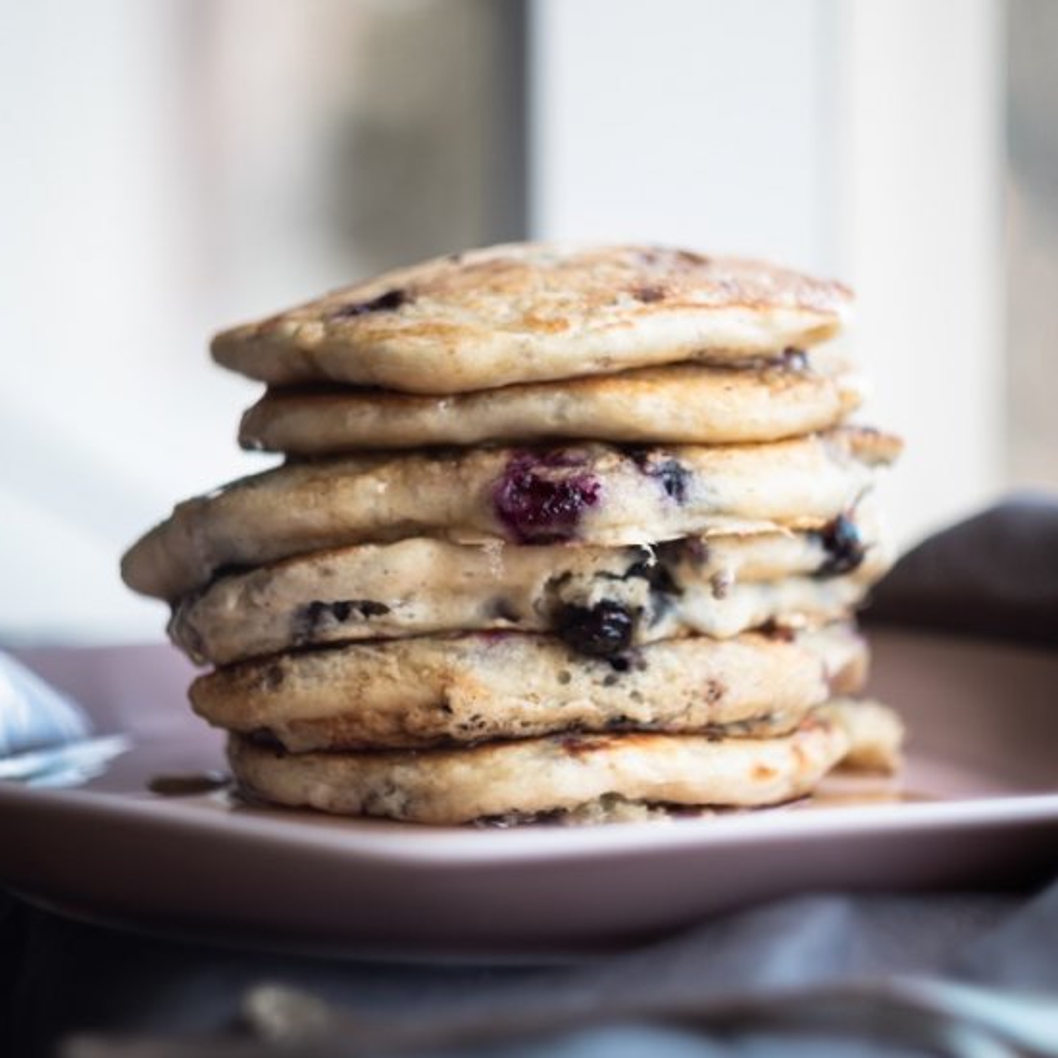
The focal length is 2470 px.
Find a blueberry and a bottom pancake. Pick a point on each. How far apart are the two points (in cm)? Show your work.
Blueberry: pixel (543, 497), depth ≈ 32.6 cm
Bottom pancake: pixel (570, 770), depth ≈ 32.9 cm
Difference across the image ≈ 3.7 cm
Depth difference = 32.9 - 32.6 = 0.3 cm
Straight-line distance = sqrt(difference across the image^2 + depth difference^2) = sqrt(3.7^2 + 0.3^2) = 3.7 cm
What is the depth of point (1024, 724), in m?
0.42
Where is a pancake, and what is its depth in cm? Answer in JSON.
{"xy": [508, 503], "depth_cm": 32.7}
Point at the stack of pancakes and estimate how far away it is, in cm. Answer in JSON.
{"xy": [539, 545], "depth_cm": 32.9}
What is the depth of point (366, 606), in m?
0.34
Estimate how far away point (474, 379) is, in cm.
32.7
